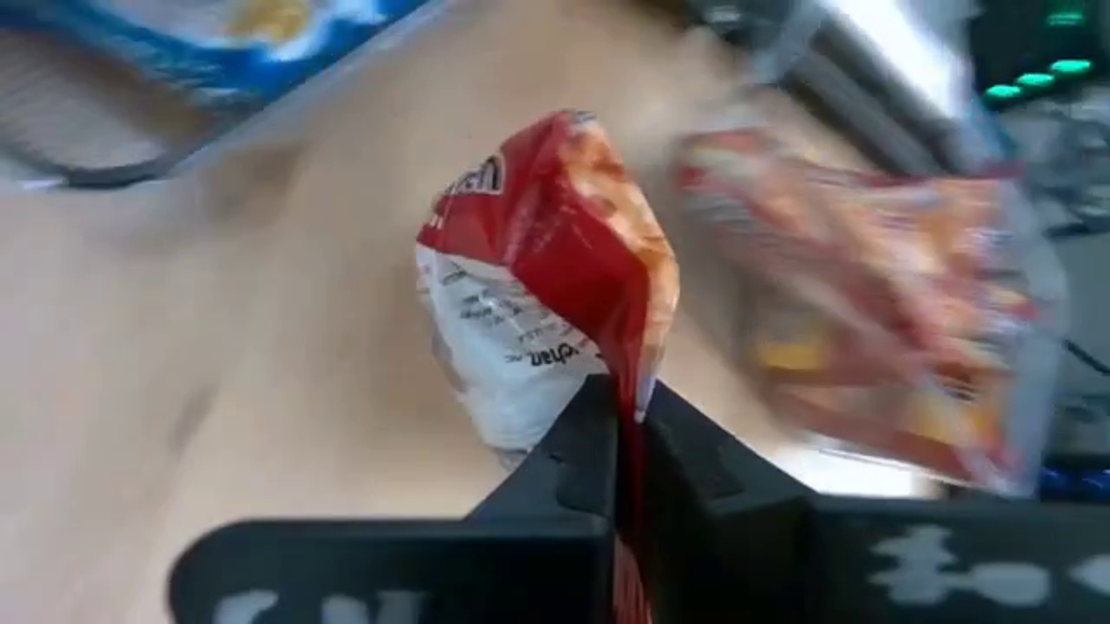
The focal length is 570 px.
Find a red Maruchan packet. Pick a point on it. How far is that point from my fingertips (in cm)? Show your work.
Where the fingertips would meet: at (606, 407), depth ~ 10.9 cm
Red Maruchan packet: at (892, 323), depth ~ 26.1 cm
Ahead = object depth - fingertip depth = 26.1 - 10.9 = 15.2 cm
Right of the fingertips ~ 14.8 cm
Down from the fingertips ~ -1.3 cm
Distance = sqrt(ahead**2 + right**2 + down**2) = sqrt(15.2**2 + 14.8**2 + (-1.3)**2) = 21.3 cm
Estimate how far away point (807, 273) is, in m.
0.260
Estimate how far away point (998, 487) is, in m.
0.256
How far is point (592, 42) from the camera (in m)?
0.275
